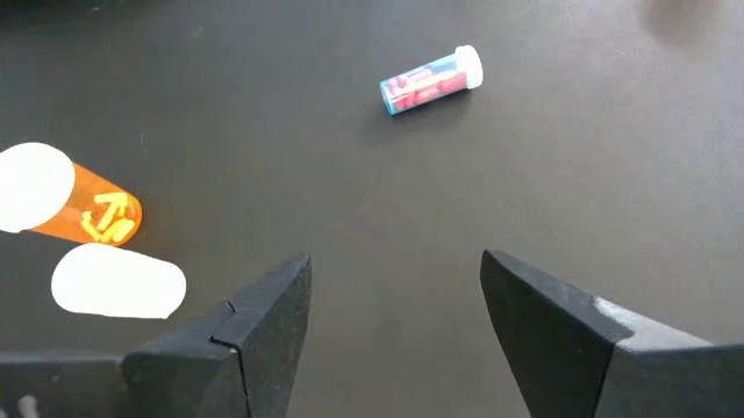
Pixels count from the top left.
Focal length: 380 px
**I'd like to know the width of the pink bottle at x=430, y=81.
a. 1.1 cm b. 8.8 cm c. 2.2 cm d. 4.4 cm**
c

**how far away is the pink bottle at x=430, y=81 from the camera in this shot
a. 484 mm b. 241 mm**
b

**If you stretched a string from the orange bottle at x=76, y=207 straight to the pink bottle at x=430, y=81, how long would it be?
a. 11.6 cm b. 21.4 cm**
b

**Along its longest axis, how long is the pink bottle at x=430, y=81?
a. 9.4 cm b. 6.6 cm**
b

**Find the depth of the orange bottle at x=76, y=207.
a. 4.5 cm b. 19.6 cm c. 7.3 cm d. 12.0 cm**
b

